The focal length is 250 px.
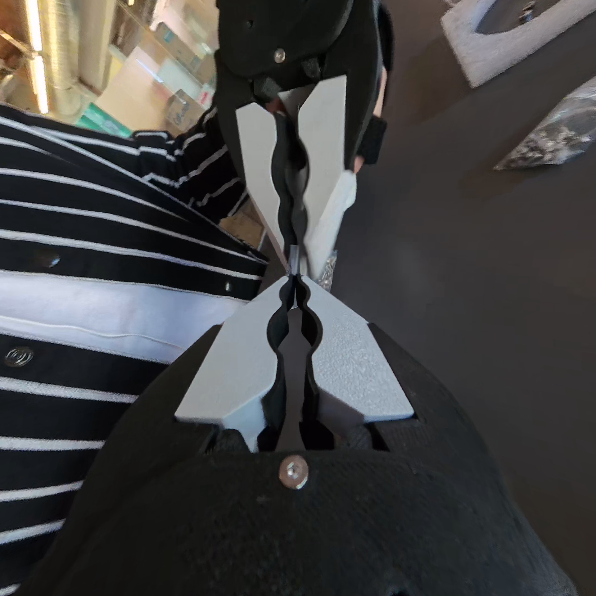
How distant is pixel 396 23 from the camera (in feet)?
1.06

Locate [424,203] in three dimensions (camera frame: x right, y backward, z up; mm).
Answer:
(91, -181, 68)

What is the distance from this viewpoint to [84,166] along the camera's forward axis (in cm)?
25.7

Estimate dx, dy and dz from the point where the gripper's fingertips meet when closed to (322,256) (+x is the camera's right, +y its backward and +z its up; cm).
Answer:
(1.6, 0.2, 1.2)

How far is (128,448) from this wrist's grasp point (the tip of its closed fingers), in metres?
0.11

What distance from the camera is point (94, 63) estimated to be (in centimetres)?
401.2

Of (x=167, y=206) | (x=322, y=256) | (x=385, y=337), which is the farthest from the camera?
(x=167, y=206)

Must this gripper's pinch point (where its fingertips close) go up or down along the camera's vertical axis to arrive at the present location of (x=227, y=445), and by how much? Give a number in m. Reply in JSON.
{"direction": "down", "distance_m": 0.047}

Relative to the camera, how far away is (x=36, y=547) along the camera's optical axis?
0.544 ft

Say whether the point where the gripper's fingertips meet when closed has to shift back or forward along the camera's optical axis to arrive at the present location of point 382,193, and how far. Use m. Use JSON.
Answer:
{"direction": "forward", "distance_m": 0.062}

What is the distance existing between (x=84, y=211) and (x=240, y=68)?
0.20 meters

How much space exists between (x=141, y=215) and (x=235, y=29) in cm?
19.2

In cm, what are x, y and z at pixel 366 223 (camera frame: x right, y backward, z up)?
(5.9, -21.4, 6.4)

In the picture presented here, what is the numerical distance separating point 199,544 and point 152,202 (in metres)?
0.32

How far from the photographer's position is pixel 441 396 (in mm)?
69

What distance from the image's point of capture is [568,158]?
12.7 centimetres

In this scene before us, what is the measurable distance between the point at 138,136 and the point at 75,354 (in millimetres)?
282

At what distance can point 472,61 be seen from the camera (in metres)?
0.18

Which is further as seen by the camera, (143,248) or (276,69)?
(143,248)

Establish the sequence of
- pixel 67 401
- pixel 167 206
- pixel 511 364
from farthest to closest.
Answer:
pixel 167 206
pixel 67 401
pixel 511 364

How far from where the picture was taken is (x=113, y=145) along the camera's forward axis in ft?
0.97

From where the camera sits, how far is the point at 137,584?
0.124 feet

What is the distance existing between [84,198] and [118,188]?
0.115 ft

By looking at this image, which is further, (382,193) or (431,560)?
(382,193)

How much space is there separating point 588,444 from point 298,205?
17.1cm

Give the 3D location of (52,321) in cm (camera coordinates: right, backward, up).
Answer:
(-18.5, -18.9, -1.7)

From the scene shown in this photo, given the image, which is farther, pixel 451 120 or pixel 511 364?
pixel 451 120
